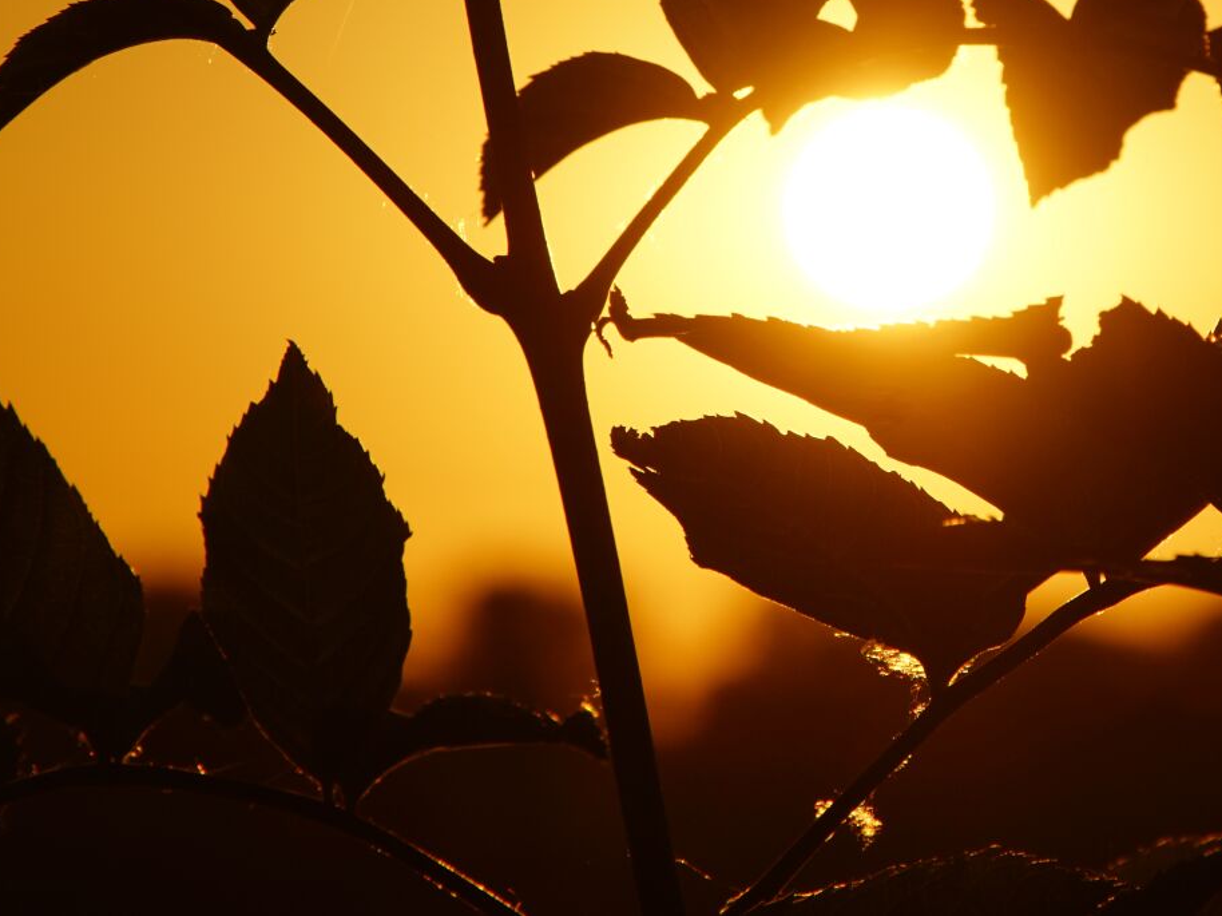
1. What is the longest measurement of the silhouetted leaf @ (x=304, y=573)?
6.2 cm
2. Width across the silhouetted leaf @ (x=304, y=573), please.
2.9 cm
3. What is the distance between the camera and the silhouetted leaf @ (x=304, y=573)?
32.5 cm
